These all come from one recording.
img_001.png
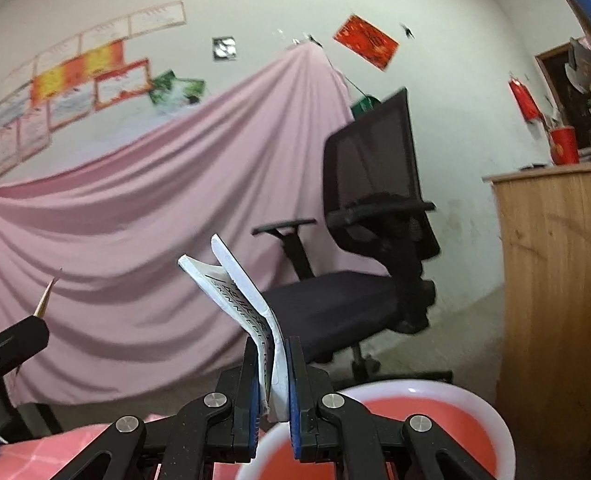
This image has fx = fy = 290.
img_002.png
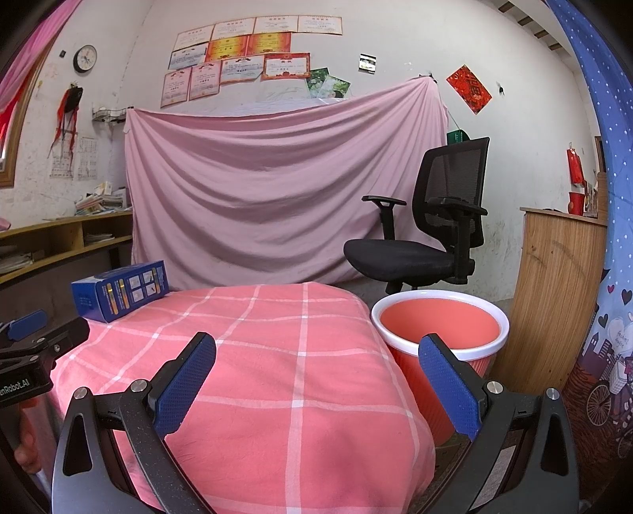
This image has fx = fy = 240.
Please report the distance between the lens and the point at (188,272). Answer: 1170 mm
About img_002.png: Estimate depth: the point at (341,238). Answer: 1229 mm
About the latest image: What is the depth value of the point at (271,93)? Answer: 1088 mm
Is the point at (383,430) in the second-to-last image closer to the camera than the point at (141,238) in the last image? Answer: yes
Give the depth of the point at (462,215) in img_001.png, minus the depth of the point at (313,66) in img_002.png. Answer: 332 mm
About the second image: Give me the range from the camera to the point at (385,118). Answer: 1125 mm
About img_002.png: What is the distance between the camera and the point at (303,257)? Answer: 1224 mm
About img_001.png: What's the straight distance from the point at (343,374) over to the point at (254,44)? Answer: 1553 mm
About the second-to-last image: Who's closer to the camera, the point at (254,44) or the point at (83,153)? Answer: the point at (83,153)
